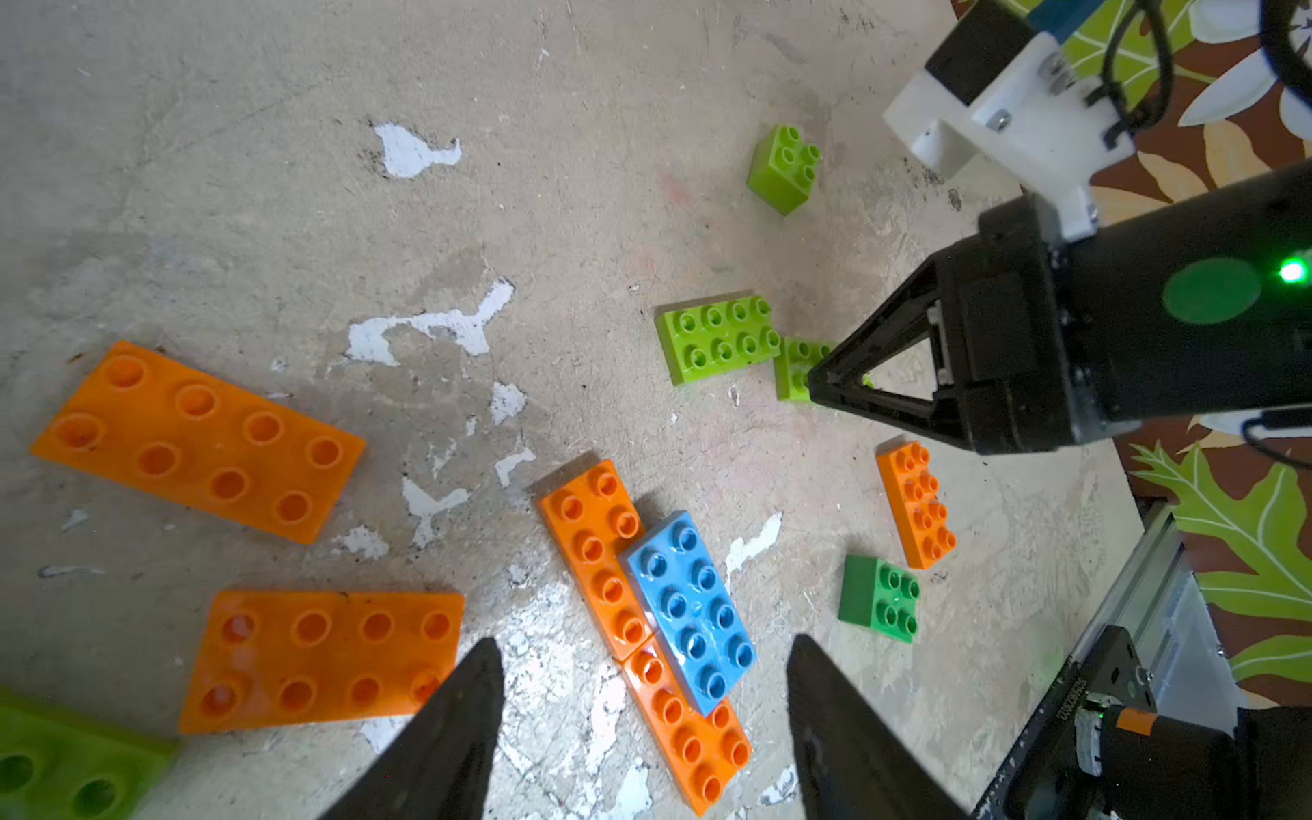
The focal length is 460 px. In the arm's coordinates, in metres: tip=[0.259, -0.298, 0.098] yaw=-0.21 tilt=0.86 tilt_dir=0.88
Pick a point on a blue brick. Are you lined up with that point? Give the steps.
Blue brick: pixel (694, 619)
Where the gripper would land if it went straight down: (538, 609)
Offset right in the picture ~ 0.057 m
Offset up in the picture ~ -0.004 m
Picture right, in the arm's axes = (cos(yaw), sin(yaw)) = (cos(-0.21), sin(-0.21)) = (0.978, -0.208)
Picture up, in the arm's axes = (-sin(yaw), cos(yaw)) = (0.208, 0.978)
Move = offset right * picture right + offset up * picture up = 0.057 * (0.978, -0.208) + (-0.004) * (0.208, 0.978) = (0.055, -0.016) m
New position = tip + move = (0.259, -0.298) + (0.055, -0.016) = (0.314, -0.314) m
Distance to move = sqrt(0.055**2 + (-0.016)**2) = 0.057 m
Lined up (within 0.02 m)? 0.057 >= 0.02, so no
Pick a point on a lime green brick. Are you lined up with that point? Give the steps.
Lime green brick: pixel (781, 178)
Where the gripper would land if it went straight down: (538, 609)
Offset right in the picture ~ 0.116 m
Offset up in the picture ~ 0.203 m
Picture right, in the arm's axes = (cos(yaw), sin(yaw)) = (cos(-0.21), sin(-0.21)) = (0.978, -0.208)
Picture up, in the arm's axes = (-sin(yaw), cos(yaw)) = (0.208, 0.978)
Move = offset right * picture right + offset up * picture up = 0.116 * (0.978, -0.208) + 0.203 * (0.208, 0.978) = (0.156, 0.174) m
New position = tip + move = (0.259, -0.298) + (0.156, 0.174) = (0.415, -0.124) m
Distance to move = sqrt(0.156**2 + 0.174**2) = 0.234 m
Lined up (within 0.02 m)? 0.234 >= 0.02, so no
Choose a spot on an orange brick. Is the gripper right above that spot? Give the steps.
Orange brick: pixel (157, 428)
Where the gripper would land if it went straight down: (538, 609)
Offset right in the picture ~ -0.109 m
Offset up in the picture ~ 0.050 m
Picture right, in the arm's axes = (cos(yaw), sin(yaw)) = (cos(-0.21), sin(-0.21)) = (0.978, -0.208)
Picture up, in the arm's axes = (-sin(yaw), cos(yaw)) = (0.208, 0.978)
Move = offset right * picture right + offset up * picture up = -0.109 * (0.978, -0.208) + 0.050 * (0.208, 0.978) = (-0.096, 0.072) m
New position = tip + move = (0.259, -0.298) + (-0.096, 0.072) = (0.163, -0.226) m
Distance to move = sqrt((-0.096)**2 + 0.072**2) = 0.120 m
Lined up (within 0.02 m)? 0.120 >= 0.02, so no
